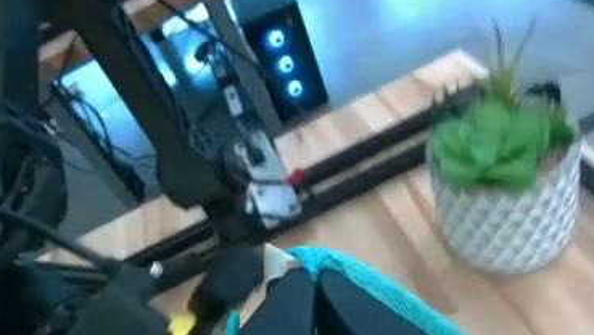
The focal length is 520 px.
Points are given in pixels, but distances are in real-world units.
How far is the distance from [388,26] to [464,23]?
378 millimetres

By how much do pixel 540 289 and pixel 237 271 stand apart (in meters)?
0.35

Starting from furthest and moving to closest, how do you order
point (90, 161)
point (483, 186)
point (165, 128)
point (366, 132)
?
point (90, 161) > point (366, 132) > point (165, 128) > point (483, 186)

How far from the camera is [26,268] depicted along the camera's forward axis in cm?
27.6

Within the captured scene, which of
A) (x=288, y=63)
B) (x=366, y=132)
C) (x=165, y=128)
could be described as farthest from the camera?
(x=288, y=63)

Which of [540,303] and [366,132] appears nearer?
[540,303]

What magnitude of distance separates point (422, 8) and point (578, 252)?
2386 millimetres

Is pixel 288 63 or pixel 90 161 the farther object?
pixel 288 63

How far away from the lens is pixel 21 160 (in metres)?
0.29

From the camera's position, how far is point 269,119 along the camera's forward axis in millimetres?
2051

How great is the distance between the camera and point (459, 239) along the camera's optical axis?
52.3 centimetres

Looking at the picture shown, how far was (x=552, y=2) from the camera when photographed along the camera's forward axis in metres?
2.37

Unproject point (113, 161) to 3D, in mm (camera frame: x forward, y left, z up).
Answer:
(1771, 628, 18)

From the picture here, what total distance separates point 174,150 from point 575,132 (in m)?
0.38

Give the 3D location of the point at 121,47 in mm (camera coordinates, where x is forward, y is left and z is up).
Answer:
(474, 159, 108)

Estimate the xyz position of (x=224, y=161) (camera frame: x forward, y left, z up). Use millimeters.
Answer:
(595, 83, 6)

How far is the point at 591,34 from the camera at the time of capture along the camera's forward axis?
213.2cm

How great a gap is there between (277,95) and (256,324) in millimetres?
2164

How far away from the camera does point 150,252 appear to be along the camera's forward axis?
70.8 cm

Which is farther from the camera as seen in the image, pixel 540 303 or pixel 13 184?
pixel 540 303

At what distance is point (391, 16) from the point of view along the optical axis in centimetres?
276.3

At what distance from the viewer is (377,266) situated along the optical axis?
1.940 ft

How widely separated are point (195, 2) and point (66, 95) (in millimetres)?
511
